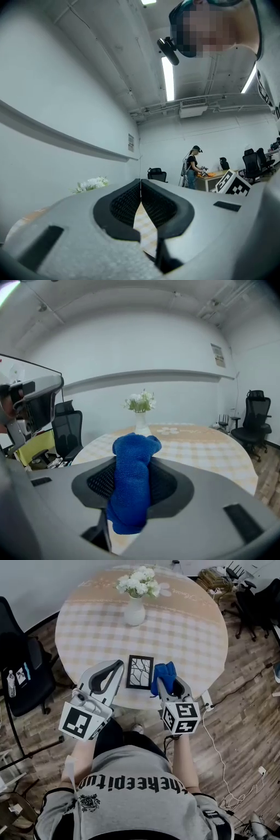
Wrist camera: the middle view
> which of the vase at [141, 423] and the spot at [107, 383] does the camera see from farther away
spot at [107, 383]
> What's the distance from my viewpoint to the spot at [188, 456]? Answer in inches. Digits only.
12.9
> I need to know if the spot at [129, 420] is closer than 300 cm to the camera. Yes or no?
Yes
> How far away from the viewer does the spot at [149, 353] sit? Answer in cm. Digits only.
107.2
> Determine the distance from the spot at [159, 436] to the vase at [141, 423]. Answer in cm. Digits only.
22.5
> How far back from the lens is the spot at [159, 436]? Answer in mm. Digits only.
577
